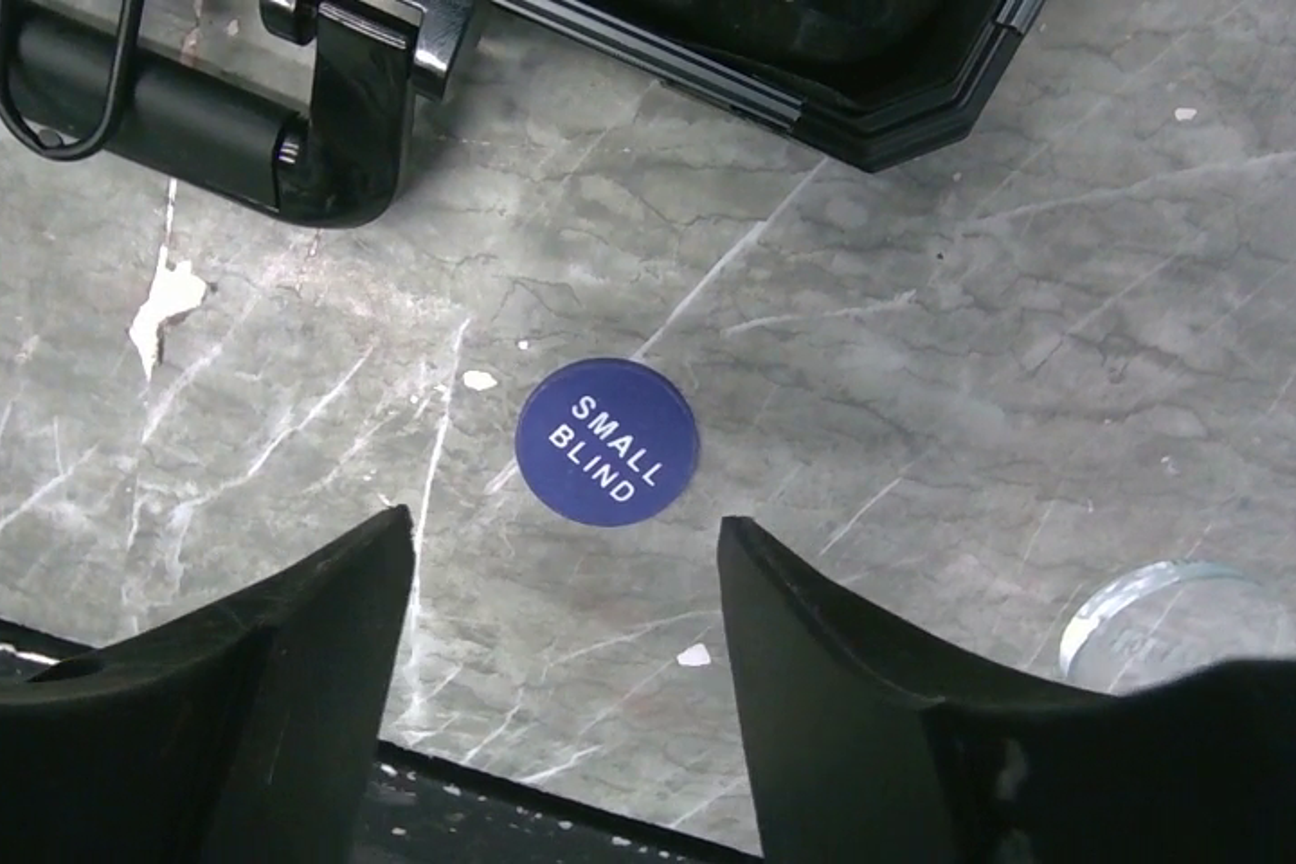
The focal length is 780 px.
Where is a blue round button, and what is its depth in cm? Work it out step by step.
Pixel: (607, 436)
Edge pixels: (515, 442), (699, 442)
Apparent size = 699 - 515 = 184 px
Physical size ~ 4.8 cm
Distance from the camera = focal length * physical size / apparent size = 780 * 4.8 / 184 = 20.3 cm
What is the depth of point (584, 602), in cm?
23.1
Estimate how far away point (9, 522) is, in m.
0.231
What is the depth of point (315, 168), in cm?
15.9
